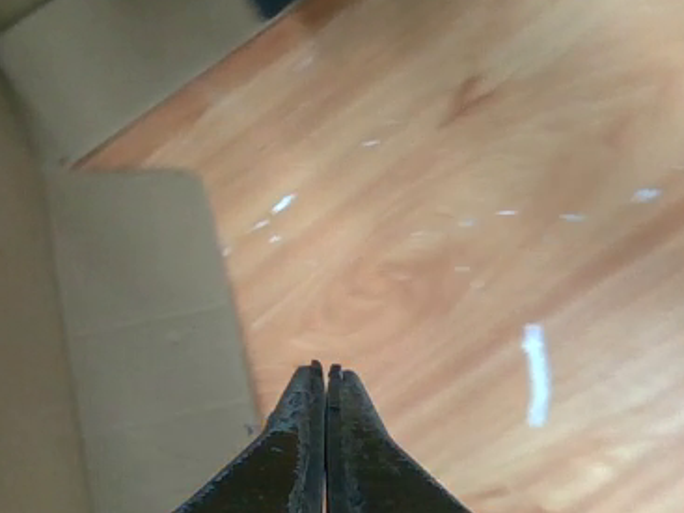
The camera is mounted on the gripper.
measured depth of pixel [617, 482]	0.257 metres
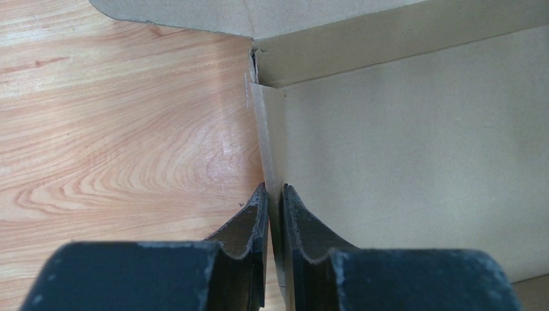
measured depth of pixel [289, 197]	0.121 metres
